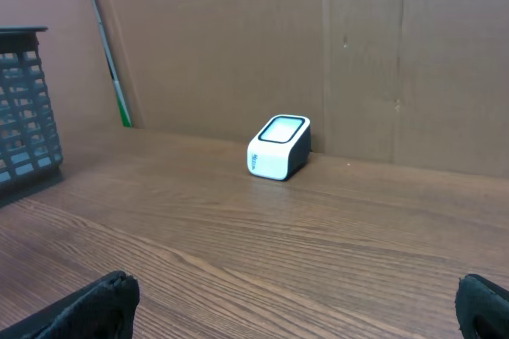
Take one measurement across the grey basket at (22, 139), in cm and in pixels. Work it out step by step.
Real size ≈ 25.7 cm
Opposite edges: (24, 27), (24, 180)
Size in pixels = 180 − 27 = 153 px
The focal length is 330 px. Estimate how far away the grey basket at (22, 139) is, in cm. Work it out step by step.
Distance from the camera = focal length × real size ÷ size in pixels = 330 × 25.7 ÷ 153 = 55.4 cm
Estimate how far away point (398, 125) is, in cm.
60.7
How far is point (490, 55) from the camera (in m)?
0.498
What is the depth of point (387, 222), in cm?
45.6
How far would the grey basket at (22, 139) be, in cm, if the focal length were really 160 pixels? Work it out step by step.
Distance from the camera = focal length × real size ÷ size in pixels = 160 × 25.7 ÷ 153 = 26.9 cm
